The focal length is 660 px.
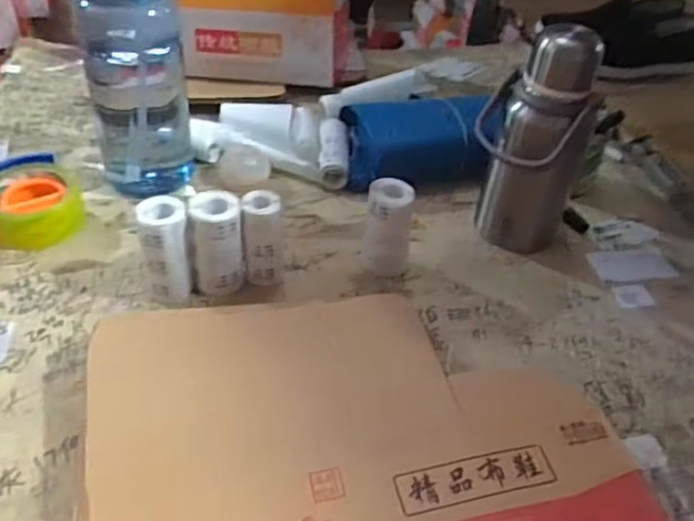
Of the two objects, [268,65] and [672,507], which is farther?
[268,65]

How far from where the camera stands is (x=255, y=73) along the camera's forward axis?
105.4cm

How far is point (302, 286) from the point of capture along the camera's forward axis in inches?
28.03

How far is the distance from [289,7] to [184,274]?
1.744 ft

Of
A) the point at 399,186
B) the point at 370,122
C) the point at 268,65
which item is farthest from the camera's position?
the point at 268,65

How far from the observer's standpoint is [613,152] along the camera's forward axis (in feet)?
3.353

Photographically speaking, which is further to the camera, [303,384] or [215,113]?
[215,113]

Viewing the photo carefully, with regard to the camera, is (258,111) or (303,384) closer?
(303,384)

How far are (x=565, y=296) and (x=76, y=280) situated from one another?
1.732 feet

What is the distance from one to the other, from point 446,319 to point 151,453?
1.058ft

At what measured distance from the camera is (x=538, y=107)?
680 millimetres

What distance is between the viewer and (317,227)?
78.7 cm

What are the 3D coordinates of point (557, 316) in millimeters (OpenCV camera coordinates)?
(227, 60, 707)

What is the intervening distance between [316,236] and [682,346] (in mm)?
418

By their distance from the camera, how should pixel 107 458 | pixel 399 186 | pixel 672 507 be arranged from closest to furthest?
pixel 107 458, pixel 672 507, pixel 399 186

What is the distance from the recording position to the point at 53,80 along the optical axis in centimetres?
108.7

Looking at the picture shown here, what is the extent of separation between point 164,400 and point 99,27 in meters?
0.412

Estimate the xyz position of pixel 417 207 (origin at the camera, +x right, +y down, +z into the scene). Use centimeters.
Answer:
(9.0, -6.7, 83.9)

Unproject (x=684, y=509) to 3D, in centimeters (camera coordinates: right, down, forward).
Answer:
(29.7, 21.9, 57.8)

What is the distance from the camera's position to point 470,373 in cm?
65.0

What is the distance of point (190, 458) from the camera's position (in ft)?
1.696

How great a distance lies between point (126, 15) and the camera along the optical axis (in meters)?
0.698

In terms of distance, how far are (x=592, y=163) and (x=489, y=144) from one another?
201mm
